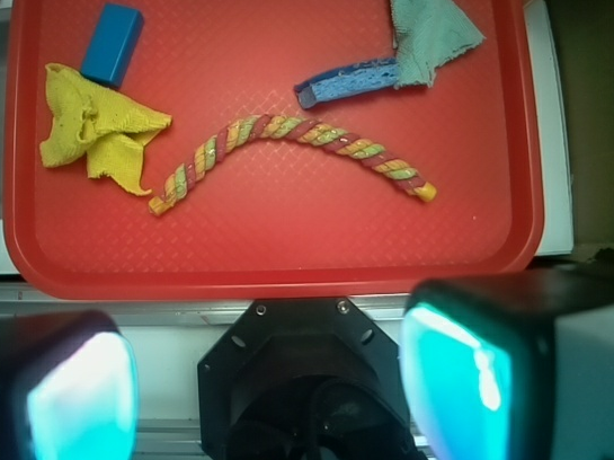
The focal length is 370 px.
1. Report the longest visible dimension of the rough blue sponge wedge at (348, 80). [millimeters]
About 75 mm, I think.
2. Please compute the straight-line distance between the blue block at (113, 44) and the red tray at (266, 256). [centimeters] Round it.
Roughly 20 cm.
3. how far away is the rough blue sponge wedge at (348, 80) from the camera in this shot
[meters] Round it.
0.26 m.
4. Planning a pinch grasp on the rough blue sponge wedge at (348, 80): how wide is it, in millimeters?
Just about 21 mm.
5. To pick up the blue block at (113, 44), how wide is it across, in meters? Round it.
0.03 m wide.
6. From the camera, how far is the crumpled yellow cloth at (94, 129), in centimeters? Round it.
Roughly 25 cm from the viewpoint.
